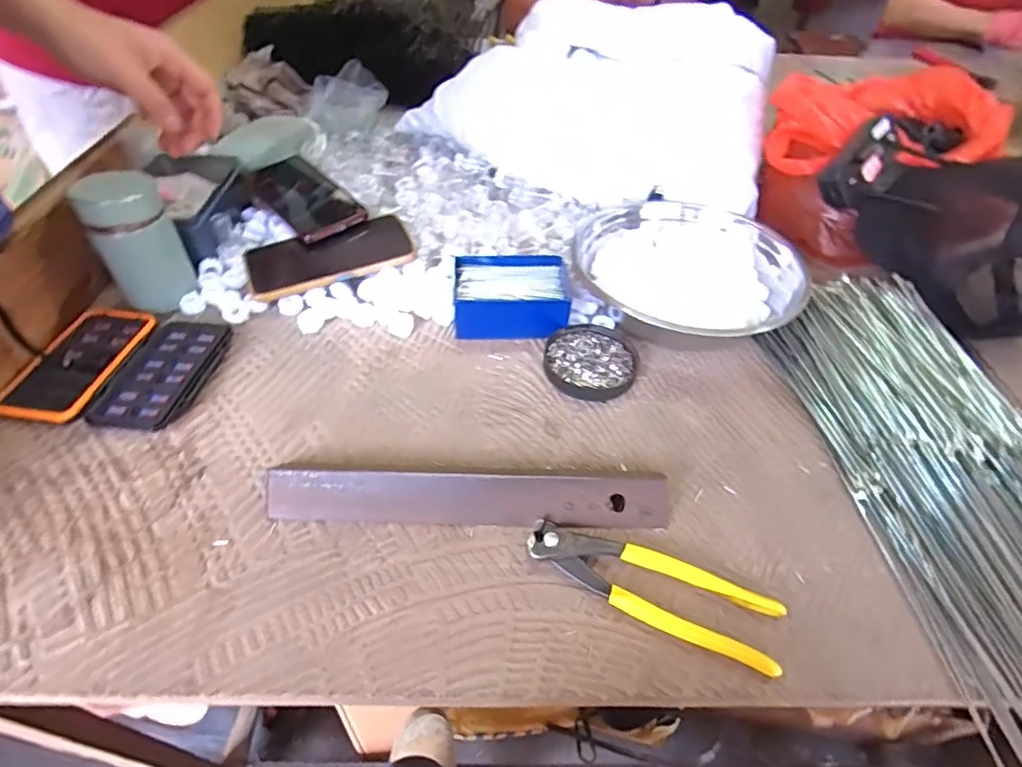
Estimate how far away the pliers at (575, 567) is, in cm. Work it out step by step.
Edge pixels: (529, 555), (773, 659)
Actual span across the view: about 17.5 cm
Span in pixels = sqrt((773 - 529)^2 + (659 - 555)^2) = 265 px
Focal length: about 540 px
Depth = focal length * actual span / span in pixels = 540 * 17.5 / 265 = 35.7 cm
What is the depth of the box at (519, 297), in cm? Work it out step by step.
Edge pixels: (453, 298), (571, 298)
Actual span across the view: about 11.6 cm
Span in pixels = 571 - 453 = 118 px
Depth = focal length * actual span / span in pixels = 540 * 11.6 / 118 = 53.1 cm
